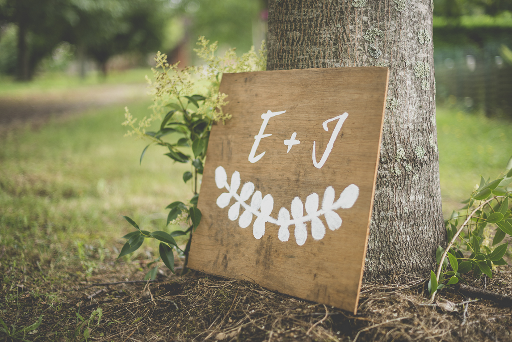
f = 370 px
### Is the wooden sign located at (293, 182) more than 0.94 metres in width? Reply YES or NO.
NO

